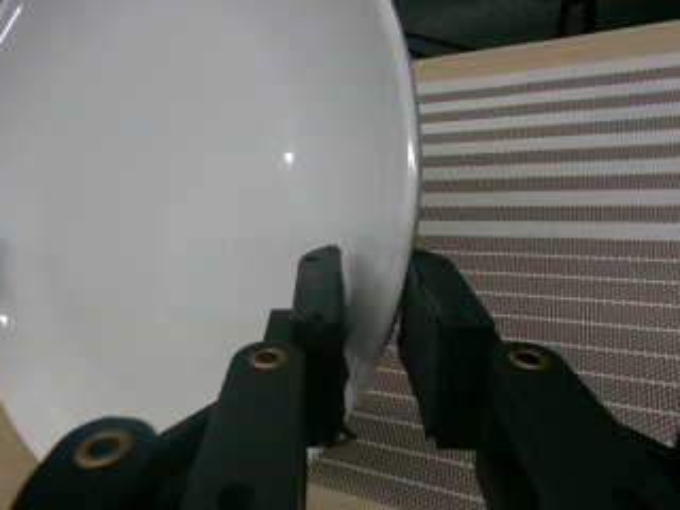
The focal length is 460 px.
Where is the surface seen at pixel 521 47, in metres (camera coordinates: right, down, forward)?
(0.139, -0.159, 0.354)

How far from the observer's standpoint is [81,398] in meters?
0.17

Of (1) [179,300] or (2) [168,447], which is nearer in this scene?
(2) [168,447]

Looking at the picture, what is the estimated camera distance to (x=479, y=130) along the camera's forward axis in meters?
0.32

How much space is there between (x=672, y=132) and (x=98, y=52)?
0.982ft

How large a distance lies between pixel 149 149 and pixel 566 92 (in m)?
0.27

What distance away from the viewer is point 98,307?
17.7 cm

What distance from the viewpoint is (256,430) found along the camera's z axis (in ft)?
0.18

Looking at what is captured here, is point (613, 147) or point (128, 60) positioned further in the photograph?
point (613, 147)

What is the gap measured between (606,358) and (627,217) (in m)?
0.08

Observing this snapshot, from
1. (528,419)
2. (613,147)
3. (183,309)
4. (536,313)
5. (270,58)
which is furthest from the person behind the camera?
(613,147)

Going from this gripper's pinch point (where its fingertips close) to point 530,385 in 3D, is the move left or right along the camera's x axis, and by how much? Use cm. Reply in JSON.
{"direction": "right", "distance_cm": 2.0}

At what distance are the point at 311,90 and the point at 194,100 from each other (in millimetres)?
59

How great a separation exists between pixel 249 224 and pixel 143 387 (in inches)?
2.80

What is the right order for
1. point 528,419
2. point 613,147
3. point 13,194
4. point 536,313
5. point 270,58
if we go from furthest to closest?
point 613,147 → point 536,313 → point 13,194 → point 270,58 → point 528,419

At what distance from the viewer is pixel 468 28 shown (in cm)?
142.5

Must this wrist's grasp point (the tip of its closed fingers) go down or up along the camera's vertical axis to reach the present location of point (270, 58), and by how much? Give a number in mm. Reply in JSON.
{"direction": "up", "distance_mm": 67}

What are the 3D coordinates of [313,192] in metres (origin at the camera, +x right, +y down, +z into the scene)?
(-0.008, -0.018, 0.133)

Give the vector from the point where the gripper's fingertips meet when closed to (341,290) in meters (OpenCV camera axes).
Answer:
(-0.006, 0.000, -0.026)

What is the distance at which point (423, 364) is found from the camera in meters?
0.08

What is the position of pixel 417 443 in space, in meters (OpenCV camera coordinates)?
(0.037, 0.090, 0.222)

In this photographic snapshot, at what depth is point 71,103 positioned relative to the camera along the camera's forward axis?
0.18m

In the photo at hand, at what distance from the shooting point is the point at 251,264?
15.0 cm

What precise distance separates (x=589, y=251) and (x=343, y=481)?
0.568ft

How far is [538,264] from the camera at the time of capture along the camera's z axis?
0.825 feet

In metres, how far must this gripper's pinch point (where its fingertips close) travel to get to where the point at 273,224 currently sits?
0.05

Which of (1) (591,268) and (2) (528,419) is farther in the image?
(1) (591,268)
